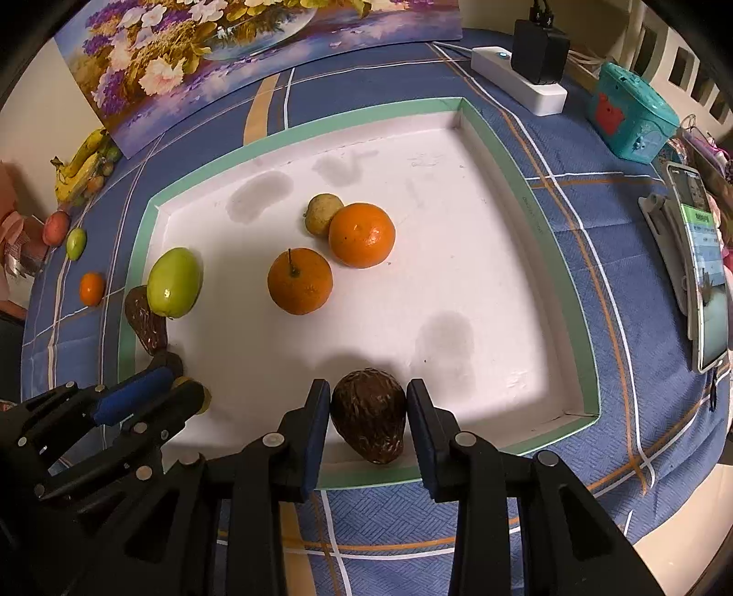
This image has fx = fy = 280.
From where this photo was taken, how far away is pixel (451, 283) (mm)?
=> 149 millimeters
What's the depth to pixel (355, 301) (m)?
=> 0.155 meters
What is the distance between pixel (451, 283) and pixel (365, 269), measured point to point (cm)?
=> 4.9 centimeters
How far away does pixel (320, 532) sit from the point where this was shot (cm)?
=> 12.1 centimeters
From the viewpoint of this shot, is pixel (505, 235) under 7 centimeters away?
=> no
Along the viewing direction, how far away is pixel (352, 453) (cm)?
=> 13.3 centimeters
